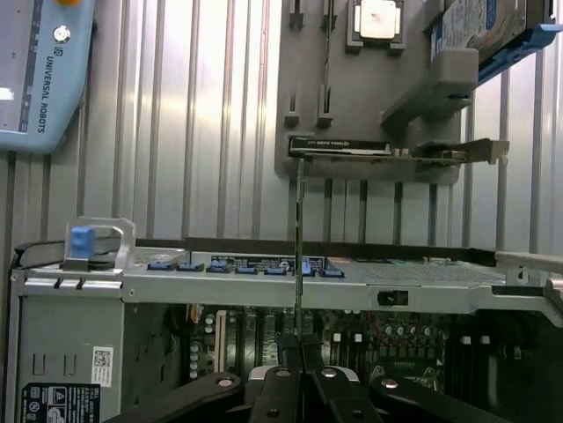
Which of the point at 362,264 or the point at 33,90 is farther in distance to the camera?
the point at 33,90

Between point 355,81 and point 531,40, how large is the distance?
17.5 centimetres

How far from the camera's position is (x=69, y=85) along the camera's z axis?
0.354 meters

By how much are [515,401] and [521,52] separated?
31.6 centimetres

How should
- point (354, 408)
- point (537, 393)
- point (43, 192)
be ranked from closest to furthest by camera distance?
point (354, 408) < point (537, 393) < point (43, 192)

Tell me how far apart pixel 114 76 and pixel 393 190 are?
13.44 inches

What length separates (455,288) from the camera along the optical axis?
0.727 ft

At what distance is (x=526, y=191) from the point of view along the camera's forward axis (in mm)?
395

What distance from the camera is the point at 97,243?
0.865ft

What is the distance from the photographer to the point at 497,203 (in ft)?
1.293

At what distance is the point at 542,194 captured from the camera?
1.298ft

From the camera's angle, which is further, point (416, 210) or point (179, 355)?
point (416, 210)

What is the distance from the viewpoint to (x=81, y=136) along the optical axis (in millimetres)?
387

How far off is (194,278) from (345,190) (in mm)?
225

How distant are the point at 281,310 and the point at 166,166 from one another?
203 millimetres

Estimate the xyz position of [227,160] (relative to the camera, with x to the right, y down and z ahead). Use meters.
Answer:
(-0.060, -0.061, 0.389)

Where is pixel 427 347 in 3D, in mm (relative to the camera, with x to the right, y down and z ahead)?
(158, 142, 369)

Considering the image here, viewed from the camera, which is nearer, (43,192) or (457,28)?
(457,28)

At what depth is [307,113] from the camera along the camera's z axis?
1.250 feet

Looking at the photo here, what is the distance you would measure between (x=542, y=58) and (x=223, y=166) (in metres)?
0.390

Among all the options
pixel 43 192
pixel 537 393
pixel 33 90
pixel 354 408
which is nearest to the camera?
pixel 354 408

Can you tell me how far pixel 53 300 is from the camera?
0.220 metres

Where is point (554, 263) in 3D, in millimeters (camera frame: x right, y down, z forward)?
(212, 37, 265)
